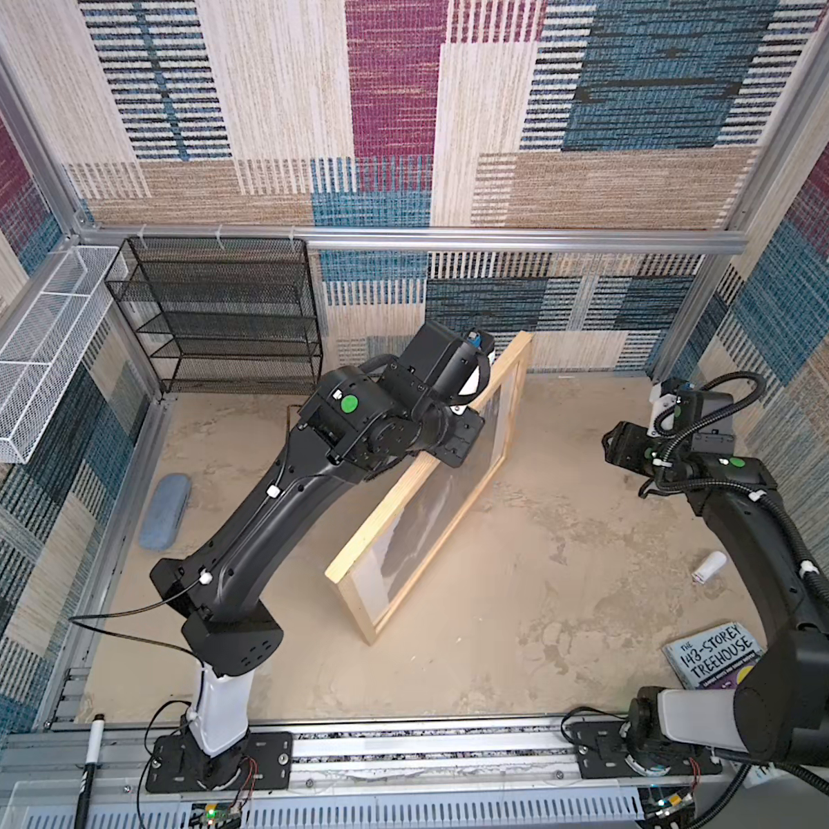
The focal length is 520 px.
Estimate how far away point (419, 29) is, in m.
0.73
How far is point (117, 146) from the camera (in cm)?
84.9
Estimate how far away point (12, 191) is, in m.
0.81
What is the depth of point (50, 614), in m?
0.87
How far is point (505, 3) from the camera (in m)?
0.71
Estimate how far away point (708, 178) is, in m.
0.92
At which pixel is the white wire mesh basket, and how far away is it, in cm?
(4, 413), 72.0 cm
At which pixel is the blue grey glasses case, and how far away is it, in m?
(166, 509), 0.983 m
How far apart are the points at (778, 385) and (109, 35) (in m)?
1.17
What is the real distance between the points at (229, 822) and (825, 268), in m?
1.18
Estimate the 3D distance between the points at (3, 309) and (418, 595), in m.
0.79
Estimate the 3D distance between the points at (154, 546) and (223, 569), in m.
0.59
